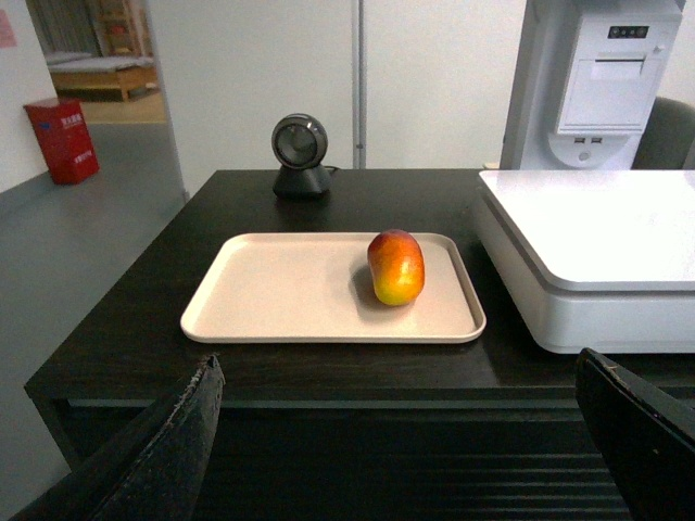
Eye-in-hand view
Input: What side-to-side motion aligns the claw with the flat beige tray located at [294, 293]? Round it. Use a full sentence.
Output: The lateral move that lines the hand up with the flat beige tray located at [294, 293] is 8 centimetres left.
Input: left or right for the dark red mango located at [396, 268]
Use a full sentence.
Output: To bring the tool in line with the dark red mango located at [396, 268], nudge it right.
Input: Along the approach direction, how far must the gripper still advance to reach the flat beige tray located at [294, 293]? Round it. Use a full sentence.
Output: The approach depth from the fingertips to the flat beige tray located at [294, 293] is about 34 centimetres.
